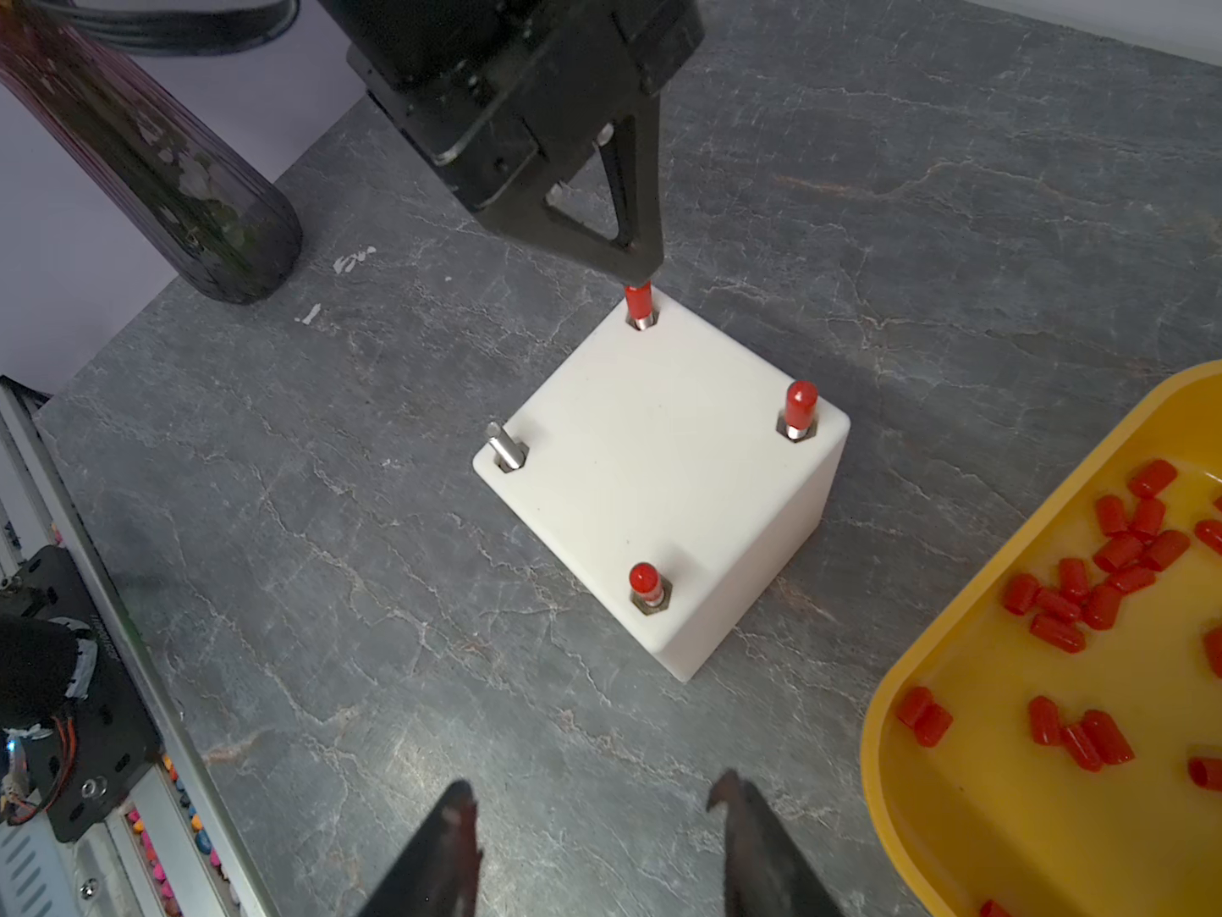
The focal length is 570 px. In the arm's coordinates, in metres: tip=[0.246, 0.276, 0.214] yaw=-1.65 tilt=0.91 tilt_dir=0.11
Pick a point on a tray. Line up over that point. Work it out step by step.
Tray: at (872, 730)
Spot straight below the gripper: (693, 787)
Error right in the image: about 0.072 m
Error up in the image: about 0.020 m
Image right, in the arm's axes = (cos(yaw), sin(yaw)) = (cos(-1.65), sin(-1.65)) = (-0.079, -0.997)
Image up, in the arm's axes = (-sin(yaw), cos(yaw)) = (0.997, -0.079)
Move = error right * image right + error up * image up = 0.072 * (-0.079, -0.997) + 0.020 * (0.997, -0.079) = (0.014, -0.073) m
New position = tip + move = (0.246, 0.276) + (0.014, -0.073) = (0.260, 0.203) m
Length of the move = sqrt(0.014^2 + (-0.073)^2) = 0.074 m
Lined up before the move (within 0.02 m)? 0.074 >= 0.02, so no
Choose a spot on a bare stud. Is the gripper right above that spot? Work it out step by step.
Bare stud: at (506, 447)
Spot straight below the gripper: (693, 787)
Error right in the image: about -0.056 m
Error up in the image: about 0.115 m
Image right, in the arm's axes = (cos(yaw), sin(yaw)) = (cos(-1.65), sin(-1.65)) = (-0.079, -0.997)
Image up, in the arm's axes = (-sin(yaw), cos(yaw)) = (0.997, -0.079)
Move = error right * image right + error up * image up = -0.056 * (-0.079, -0.997) + 0.115 * (0.997, -0.079) = (0.119, 0.047) m
New position = tip + move = (0.246, 0.276) + (0.119, 0.047) = (0.365, 0.323) m
Length of the move = sqrt(0.119^2 + 0.047^2) = 0.128 m
Lined up (within 0.02 m)? 0.128 >= 0.02, so no
